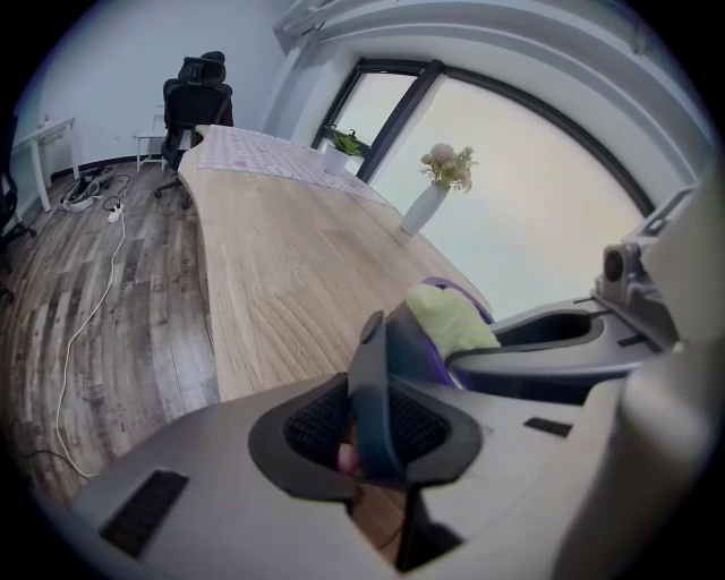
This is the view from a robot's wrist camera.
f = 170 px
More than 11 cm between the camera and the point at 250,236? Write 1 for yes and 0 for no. 1
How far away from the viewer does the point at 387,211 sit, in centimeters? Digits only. 63.0
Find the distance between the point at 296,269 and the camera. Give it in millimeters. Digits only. 198
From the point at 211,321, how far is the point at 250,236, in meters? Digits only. 0.125
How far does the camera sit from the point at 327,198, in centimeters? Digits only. 40.5
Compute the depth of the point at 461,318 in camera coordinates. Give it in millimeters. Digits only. 84
